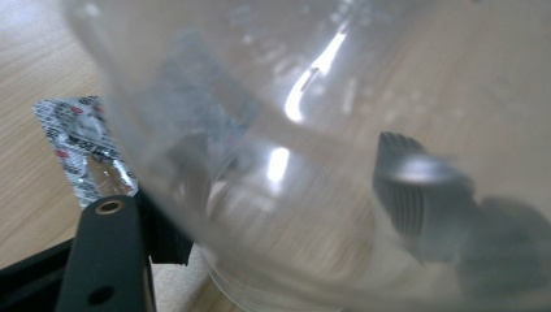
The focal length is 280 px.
Q: How far from the camera would you say the surface at (x=224, y=281) is?
A: 9cm
Q: How far into the scene is the surface at (x=52, y=31), counting from the camera?
A: 16cm
Q: If you measured straight from the surface at (x=52, y=31) to the surface at (x=224, y=281) with a ruler, what would you get?
A: 17cm
Q: how far away is the surface at (x=18, y=252) from the camera in this shot
A: 11cm
Q: Where along the depth axis is the surface at (x=46, y=142), counting from the camera?
A: 13cm
Q: Say the depth of the surface at (x=51, y=47).
A: 15cm
Q: Is the surface at (x=64, y=148) less than 23cm from the camera?
A: Yep
